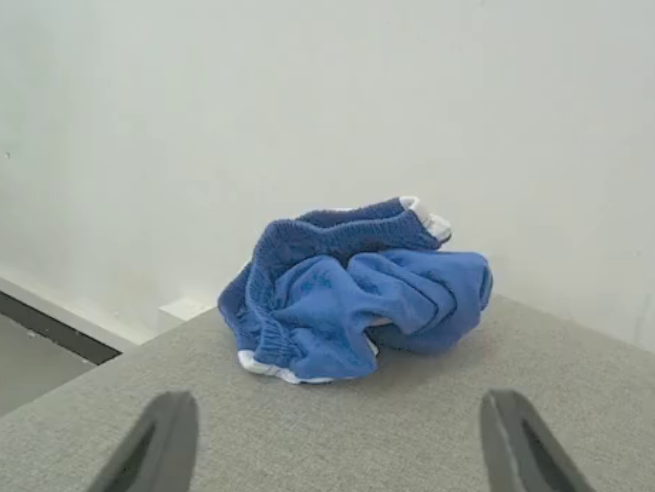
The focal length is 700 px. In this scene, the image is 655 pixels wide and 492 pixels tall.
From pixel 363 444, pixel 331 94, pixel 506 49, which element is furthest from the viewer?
pixel 331 94

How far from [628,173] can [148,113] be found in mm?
575

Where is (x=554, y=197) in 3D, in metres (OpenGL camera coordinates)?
(0.213, 0.045, -0.657)

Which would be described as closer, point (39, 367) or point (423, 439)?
point (423, 439)

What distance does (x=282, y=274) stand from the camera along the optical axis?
17.31 inches

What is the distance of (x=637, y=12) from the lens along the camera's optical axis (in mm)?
589

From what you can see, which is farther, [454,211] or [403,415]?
[454,211]

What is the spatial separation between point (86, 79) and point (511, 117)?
0.567 m

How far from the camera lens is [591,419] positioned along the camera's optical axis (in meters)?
0.386

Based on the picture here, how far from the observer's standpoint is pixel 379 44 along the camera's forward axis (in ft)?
2.361

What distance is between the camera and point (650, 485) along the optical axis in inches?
12.96

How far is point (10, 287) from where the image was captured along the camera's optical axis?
1178 mm

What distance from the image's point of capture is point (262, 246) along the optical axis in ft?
1.439

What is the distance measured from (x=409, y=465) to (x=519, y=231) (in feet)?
1.331

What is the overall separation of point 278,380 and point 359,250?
0.313 ft

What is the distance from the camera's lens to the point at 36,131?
1.034 m

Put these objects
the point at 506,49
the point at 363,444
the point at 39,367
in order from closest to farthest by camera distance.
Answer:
the point at 363,444 → the point at 506,49 → the point at 39,367

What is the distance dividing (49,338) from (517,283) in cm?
81.2

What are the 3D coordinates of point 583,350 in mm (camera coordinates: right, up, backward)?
(183, -74, -486)

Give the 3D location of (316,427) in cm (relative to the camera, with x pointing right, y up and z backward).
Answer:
(-0.6, -9.3, -35.0)

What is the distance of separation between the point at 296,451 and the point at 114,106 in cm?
71.0

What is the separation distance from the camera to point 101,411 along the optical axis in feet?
1.186

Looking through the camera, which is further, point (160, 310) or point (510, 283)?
point (160, 310)
